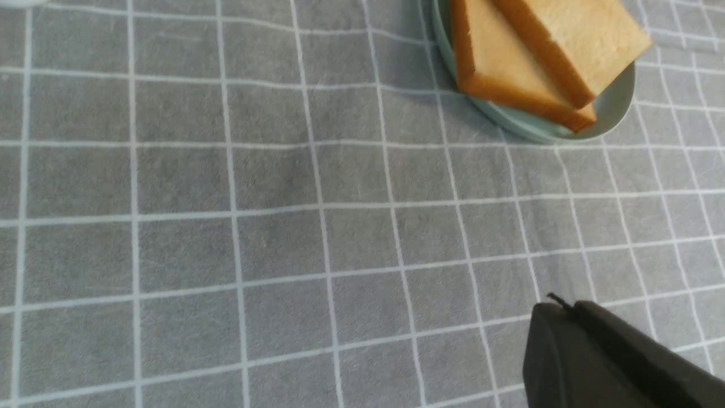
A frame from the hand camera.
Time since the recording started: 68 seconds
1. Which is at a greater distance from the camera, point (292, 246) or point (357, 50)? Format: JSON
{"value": "point (357, 50)"}
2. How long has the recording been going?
68 seconds
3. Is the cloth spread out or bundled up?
Spread out
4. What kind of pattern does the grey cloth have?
It has a grid of thin white lines.
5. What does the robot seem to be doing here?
Possibly handling slices of bread
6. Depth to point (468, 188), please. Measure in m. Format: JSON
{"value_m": 0.351}
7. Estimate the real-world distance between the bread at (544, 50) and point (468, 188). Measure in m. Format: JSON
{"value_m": 0.105}
